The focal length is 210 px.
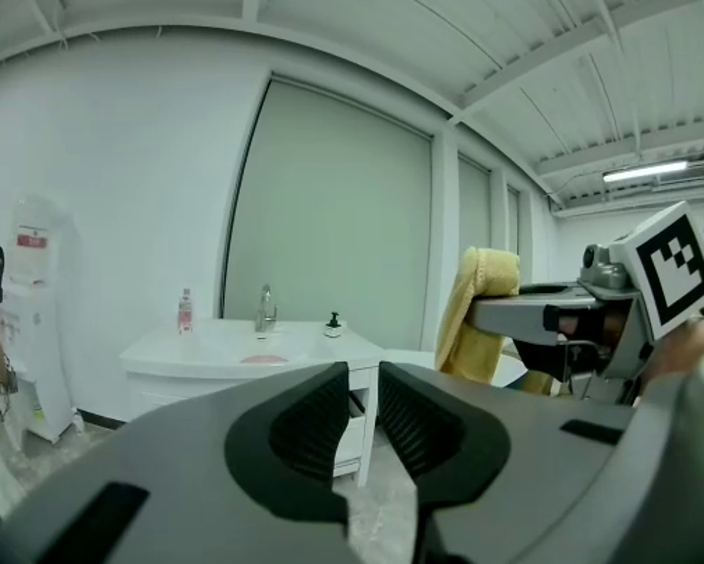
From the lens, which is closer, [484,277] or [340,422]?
[340,422]

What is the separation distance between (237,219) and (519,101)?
111.40 inches

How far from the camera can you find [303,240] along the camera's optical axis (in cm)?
138.7

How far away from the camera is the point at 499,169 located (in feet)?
6.931

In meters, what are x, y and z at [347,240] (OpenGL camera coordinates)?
(-0.032, 0.301, -1.521)

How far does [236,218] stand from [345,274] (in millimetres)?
825

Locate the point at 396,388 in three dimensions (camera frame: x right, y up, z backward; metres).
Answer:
(0.020, -0.051, -0.094)

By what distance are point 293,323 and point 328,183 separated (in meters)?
0.995

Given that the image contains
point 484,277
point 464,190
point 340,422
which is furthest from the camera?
point 464,190

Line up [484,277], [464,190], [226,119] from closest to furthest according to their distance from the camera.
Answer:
[484,277] < [226,119] < [464,190]

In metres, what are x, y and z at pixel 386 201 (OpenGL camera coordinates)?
(0.287, 0.661, -1.642)

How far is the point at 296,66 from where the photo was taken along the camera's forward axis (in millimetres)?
1097

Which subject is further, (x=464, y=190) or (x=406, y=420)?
(x=464, y=190)

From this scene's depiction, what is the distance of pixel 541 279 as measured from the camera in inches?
102.00

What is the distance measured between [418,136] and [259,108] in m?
1.502

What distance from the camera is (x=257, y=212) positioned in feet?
4.098

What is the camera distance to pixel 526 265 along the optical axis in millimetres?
2496

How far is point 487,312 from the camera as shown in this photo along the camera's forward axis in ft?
0.538

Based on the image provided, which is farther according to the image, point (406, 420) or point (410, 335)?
point (410, 335)

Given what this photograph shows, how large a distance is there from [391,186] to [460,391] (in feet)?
5.961

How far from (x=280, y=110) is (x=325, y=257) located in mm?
1162

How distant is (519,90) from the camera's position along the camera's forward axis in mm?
1197

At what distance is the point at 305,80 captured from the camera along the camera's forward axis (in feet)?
4.053
